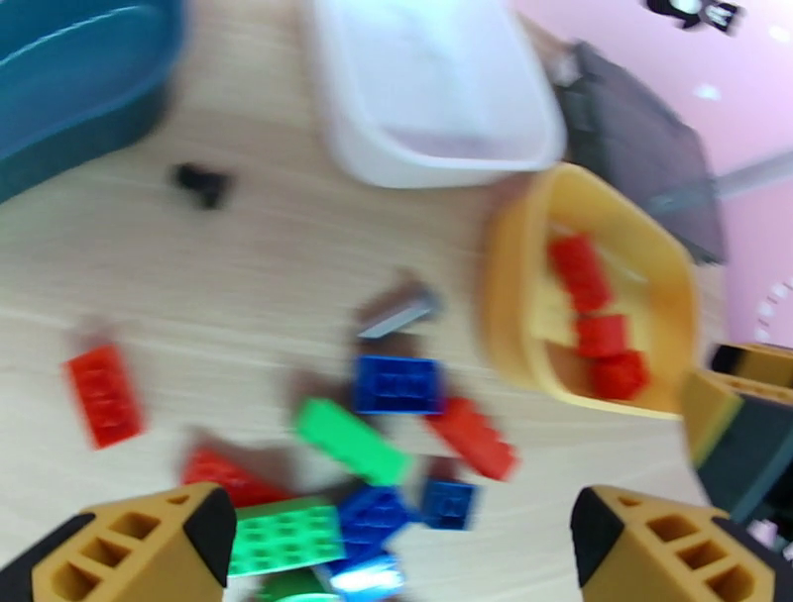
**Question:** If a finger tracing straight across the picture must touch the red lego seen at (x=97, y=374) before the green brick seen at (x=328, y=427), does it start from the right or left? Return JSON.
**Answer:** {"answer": "left"}

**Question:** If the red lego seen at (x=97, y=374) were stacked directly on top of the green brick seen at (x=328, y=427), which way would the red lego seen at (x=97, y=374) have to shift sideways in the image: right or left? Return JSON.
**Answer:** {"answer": "right"}

